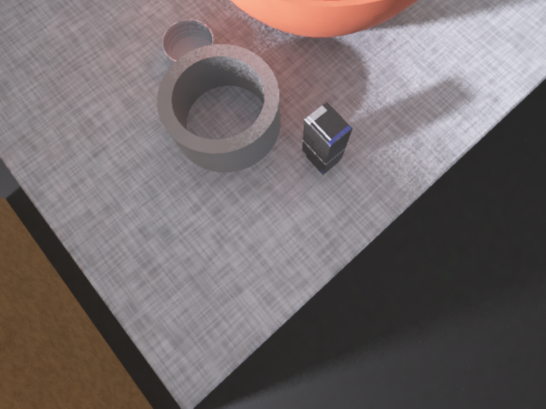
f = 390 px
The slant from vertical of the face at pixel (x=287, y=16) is 13 degrees.
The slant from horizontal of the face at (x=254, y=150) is 90 degrees.
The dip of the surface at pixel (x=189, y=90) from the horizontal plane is 90 degrees.
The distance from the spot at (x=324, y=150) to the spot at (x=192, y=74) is 137 mm.
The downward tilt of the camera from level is 76 degrees.
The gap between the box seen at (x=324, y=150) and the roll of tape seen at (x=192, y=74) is 26 mm.
